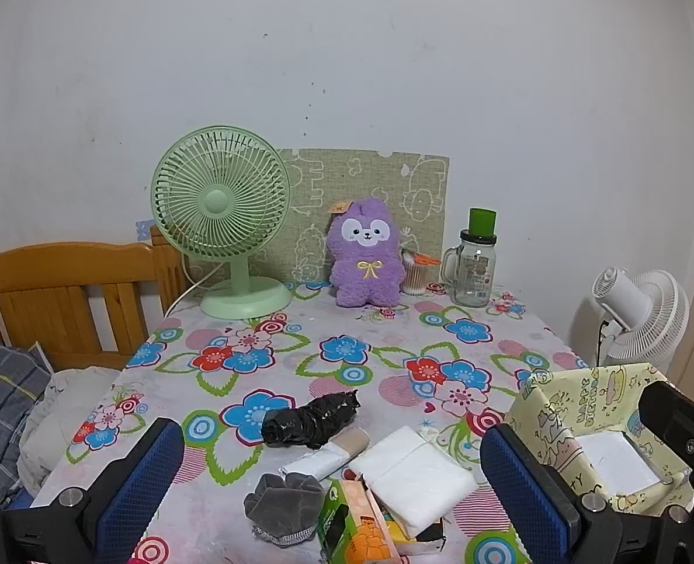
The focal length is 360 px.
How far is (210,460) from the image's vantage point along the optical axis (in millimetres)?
301

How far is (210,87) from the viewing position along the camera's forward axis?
62.7 centimetres

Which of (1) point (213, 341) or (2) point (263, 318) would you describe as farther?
(2) point (263, 318)

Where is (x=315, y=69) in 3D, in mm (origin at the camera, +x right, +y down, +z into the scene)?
(-58, -433, 637)

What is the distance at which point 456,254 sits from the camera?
67.1cm

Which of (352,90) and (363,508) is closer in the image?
(363,508)

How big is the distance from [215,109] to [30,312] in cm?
73.5

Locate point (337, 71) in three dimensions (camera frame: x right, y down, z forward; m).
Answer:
(-0.015, -0.429, 0.641)

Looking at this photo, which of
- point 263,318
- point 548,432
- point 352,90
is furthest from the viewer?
point 352,90

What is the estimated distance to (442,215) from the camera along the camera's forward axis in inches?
29.87

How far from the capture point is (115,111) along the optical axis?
61.1 centimetres

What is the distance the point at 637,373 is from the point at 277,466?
39.8cm

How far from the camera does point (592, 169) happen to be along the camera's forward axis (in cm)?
73.2

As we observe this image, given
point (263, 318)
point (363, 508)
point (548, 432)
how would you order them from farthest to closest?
point (263, 318), point (548, 432), point (363, 508)

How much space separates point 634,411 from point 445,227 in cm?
54.9

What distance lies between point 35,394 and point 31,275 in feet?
1.021

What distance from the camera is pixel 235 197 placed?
0.492m

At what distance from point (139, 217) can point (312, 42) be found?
1.721ft

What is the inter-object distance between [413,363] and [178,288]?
0.528m

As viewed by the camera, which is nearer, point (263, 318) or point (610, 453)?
point (610, 453)

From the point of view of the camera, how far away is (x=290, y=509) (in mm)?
210

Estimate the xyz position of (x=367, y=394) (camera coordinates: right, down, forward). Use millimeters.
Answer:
(25, 135, 415)

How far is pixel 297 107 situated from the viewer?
66.1 centimetres
